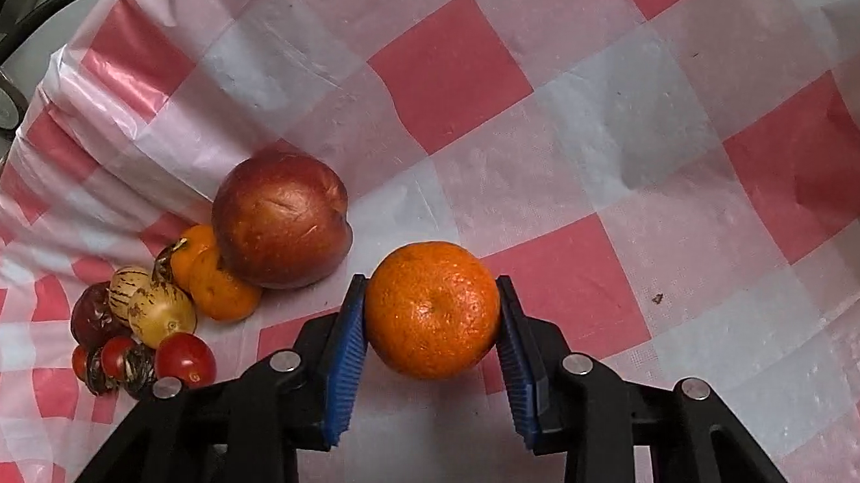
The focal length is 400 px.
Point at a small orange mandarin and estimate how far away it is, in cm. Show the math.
Position in the image: (432, 309)
Endpoints: (364, 310), (500, 310)
Size in pixels = 500 - 364 = 136 px
True size ~ 3.7 cm
Distance = focal length * true size / size in pixels = 400 * 3.7 / 136 = 10.9 cm
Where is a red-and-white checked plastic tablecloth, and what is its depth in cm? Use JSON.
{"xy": [558, 32], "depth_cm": 14.3}
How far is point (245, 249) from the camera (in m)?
0.15
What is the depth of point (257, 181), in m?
0.16
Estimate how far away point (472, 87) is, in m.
0.16
